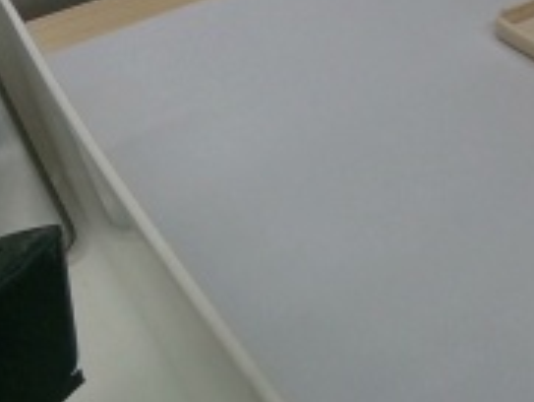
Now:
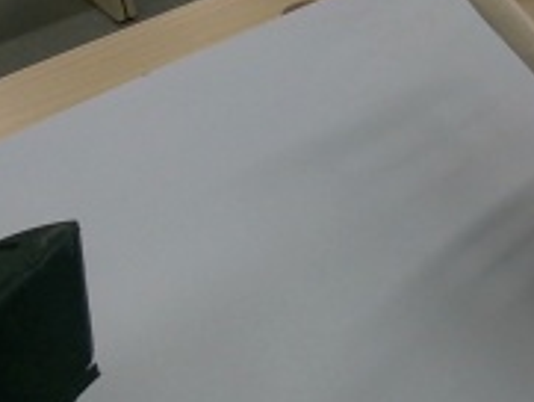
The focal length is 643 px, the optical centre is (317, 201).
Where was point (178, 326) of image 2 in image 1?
[270, 164]
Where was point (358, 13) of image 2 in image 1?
out of view
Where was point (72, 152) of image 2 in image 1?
[174, 41]
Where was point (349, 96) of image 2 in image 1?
[424, 6]
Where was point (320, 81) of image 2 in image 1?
out of view
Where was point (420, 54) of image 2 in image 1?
out of view
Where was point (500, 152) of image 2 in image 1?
out of view
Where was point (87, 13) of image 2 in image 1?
hidden
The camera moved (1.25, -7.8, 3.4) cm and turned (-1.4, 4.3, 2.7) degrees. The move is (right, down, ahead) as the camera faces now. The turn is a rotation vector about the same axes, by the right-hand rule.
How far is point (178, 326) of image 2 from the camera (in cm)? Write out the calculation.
Same point in image 1: (270, 164)
Lens distortion: small
With the camera's turn undone = (270, 164) rotated by (1.4, -4.3, -2.7) degrees = (219, 151)
Disparity in y = 151 − 326 = -175 px
Pixels from centre = 151 − 201 = -50 px
Depth = (focal length × move down − pixels from centre × move ahead) / disparity = (643 × (-7.8) − (-50) × 3.4) / (-175) = (-5015.4 − (-170)) / (-175) = -4845.4 / (-175) = 27.7 cm
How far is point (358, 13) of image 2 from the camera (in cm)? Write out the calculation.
Same point in image 1: out of view, so can't triangulate
Depth by eye ≈ 45.9 cm
